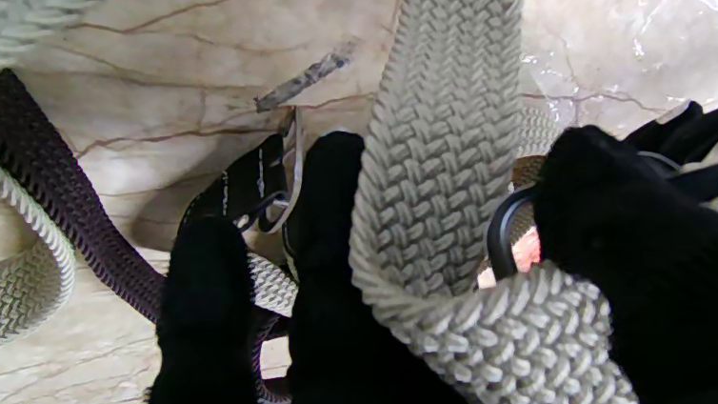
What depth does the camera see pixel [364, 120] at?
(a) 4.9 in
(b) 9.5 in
b
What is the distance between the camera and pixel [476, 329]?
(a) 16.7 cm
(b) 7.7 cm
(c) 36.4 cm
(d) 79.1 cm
b
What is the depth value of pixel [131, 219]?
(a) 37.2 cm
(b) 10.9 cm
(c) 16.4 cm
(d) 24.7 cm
d
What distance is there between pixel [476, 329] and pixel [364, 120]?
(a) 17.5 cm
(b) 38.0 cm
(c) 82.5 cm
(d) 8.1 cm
a
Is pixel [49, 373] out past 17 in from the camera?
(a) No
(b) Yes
a
